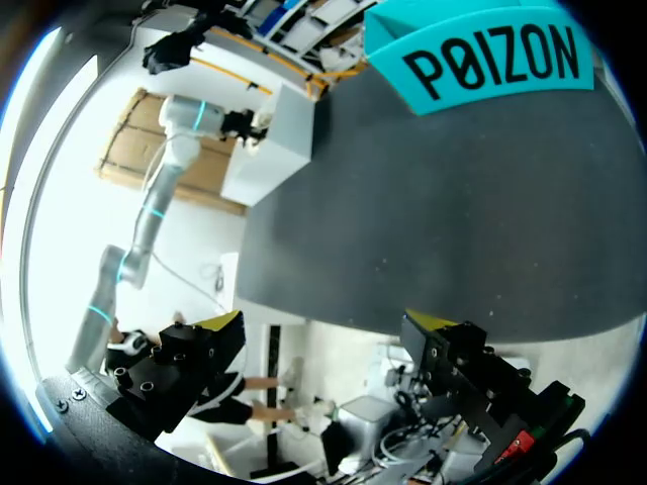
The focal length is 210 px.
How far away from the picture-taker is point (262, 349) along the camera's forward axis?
168.9 centimetres

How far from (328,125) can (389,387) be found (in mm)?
1089

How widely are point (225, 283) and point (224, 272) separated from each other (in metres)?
0.100

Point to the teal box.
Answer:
(484, 61)

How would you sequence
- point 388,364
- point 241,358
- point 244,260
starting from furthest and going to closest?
point 241,358, point 388,364, point 244,260

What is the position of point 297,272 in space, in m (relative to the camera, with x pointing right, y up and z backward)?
(-0.062, -0.076, -0.489)

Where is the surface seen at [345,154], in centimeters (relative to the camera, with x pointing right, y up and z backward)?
(4.6, 19.3, -45.9)

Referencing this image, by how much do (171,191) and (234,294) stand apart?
0.830m

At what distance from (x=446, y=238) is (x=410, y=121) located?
23.3 centimetres

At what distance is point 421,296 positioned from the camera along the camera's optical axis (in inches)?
10.39

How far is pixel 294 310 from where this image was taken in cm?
46.7

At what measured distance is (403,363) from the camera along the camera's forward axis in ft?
2.625

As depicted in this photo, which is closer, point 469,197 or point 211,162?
point 469,197

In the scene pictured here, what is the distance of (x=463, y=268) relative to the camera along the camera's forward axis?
22.8 centimetres

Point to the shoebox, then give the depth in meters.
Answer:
[273, 140], 0.490 meters

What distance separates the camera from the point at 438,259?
0.258 meters

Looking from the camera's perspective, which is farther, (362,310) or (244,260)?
(244,260)

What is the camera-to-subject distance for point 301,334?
157.5cm

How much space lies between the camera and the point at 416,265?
281 mm
